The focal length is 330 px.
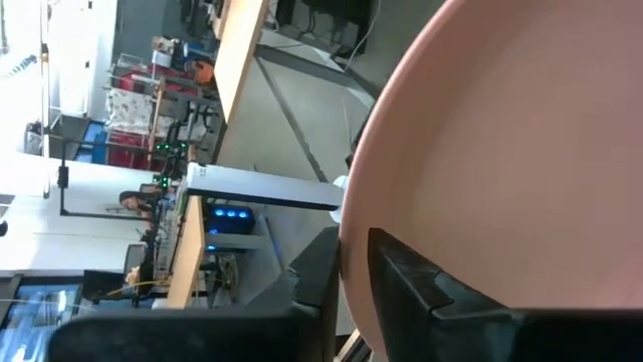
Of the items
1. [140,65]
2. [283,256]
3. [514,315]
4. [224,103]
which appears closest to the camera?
[514,315]

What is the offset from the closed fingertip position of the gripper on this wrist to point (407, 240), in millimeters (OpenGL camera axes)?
(21, -2, -13)

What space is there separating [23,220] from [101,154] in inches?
45.64

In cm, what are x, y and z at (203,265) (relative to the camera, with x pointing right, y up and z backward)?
(-138.2, -93.4, -370.3)

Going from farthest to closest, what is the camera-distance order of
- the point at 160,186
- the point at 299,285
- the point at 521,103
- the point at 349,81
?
the point at 160,186, the point at 349,81, the point at 521,103, the point at 299,285

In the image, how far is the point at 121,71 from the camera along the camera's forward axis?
4.291 metres

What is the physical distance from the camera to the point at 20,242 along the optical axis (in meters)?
3.767

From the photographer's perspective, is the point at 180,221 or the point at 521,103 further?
the point at 180,221

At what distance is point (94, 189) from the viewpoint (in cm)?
408.9

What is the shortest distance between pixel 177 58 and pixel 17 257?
3.079 meters

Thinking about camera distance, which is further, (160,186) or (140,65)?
(140,65)

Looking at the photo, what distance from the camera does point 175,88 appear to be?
15.729 feet

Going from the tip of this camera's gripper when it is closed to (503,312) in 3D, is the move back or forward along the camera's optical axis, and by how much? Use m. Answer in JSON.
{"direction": "back", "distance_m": 0.070}

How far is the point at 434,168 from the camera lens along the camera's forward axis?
0.122 m

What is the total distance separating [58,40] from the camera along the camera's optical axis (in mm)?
3882

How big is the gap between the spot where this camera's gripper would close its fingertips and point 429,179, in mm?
39

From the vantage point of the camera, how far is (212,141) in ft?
17.019

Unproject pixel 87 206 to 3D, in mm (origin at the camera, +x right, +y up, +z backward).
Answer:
(-2914, -277, -3967)

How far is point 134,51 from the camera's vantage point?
166.73 inches

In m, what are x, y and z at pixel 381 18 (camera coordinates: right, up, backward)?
(0.334, 0.974, -1.906)

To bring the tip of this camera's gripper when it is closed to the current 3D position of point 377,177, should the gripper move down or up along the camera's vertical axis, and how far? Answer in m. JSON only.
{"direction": "up", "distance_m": 0.021}

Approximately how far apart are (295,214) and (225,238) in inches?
25.25

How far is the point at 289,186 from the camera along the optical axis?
1.781 m

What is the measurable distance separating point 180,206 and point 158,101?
7.992 feet

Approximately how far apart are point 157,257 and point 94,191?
5.037 ft

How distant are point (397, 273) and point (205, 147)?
5553mm

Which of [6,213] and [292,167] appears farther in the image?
[6,213]
